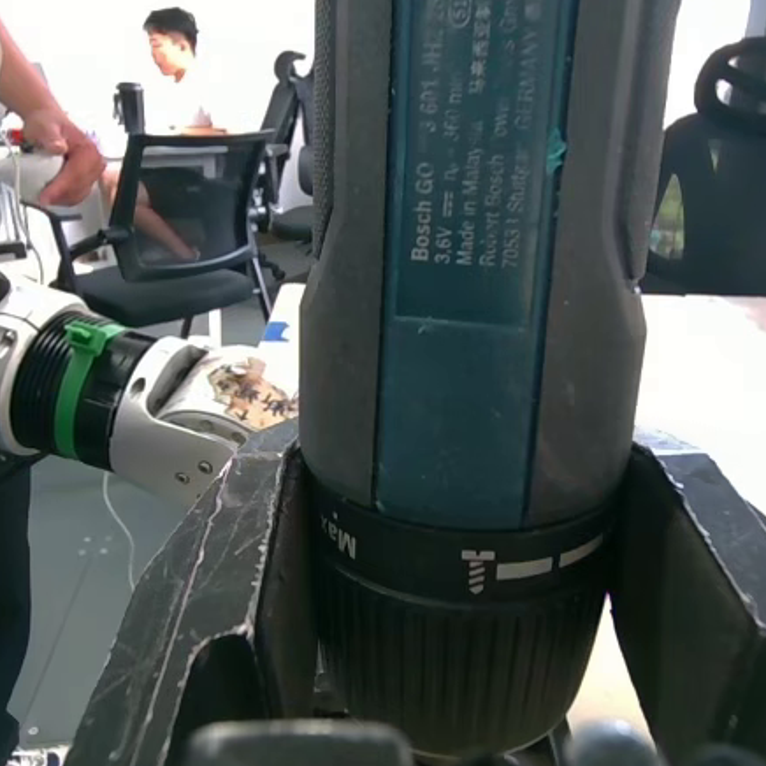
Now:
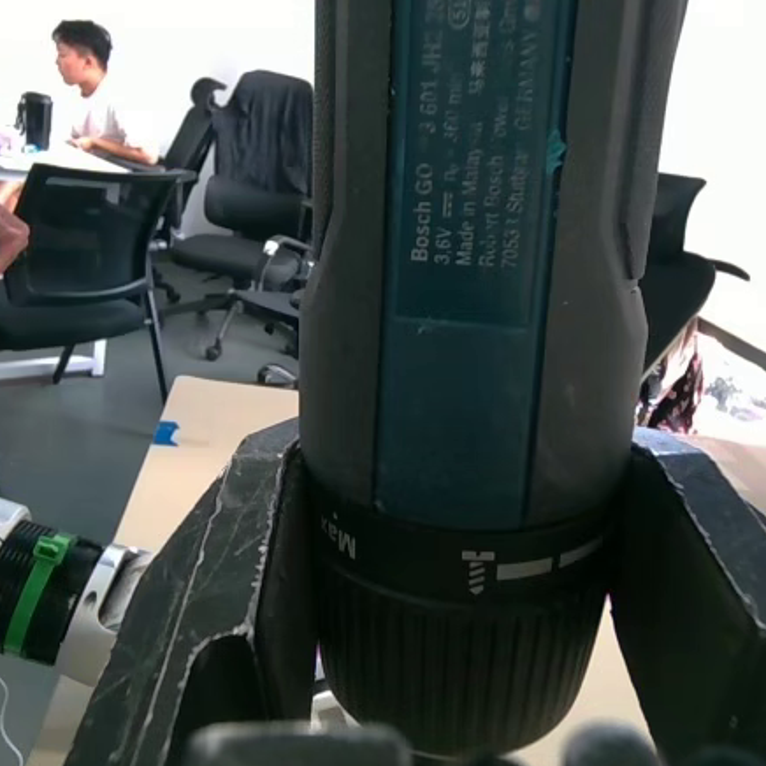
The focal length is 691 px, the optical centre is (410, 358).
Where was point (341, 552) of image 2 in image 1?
on the gripper
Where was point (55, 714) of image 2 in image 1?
hidden
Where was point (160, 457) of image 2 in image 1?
[271, 350]
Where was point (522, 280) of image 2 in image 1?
moved
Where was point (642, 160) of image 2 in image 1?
on the gripper
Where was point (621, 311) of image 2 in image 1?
on the gripper
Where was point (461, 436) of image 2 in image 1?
moved
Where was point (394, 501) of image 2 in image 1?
on the gripper
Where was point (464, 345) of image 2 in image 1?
moved
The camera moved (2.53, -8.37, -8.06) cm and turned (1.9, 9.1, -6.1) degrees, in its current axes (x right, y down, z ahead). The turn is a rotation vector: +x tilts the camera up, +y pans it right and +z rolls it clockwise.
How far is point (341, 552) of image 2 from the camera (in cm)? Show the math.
In image 1: it moves with the camera, so can't triangulate
Depth ≈ 7.5 cm
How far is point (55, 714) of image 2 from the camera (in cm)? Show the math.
In image 1: hidden, so can't triangulate
Depth ≈ 31.5 cm
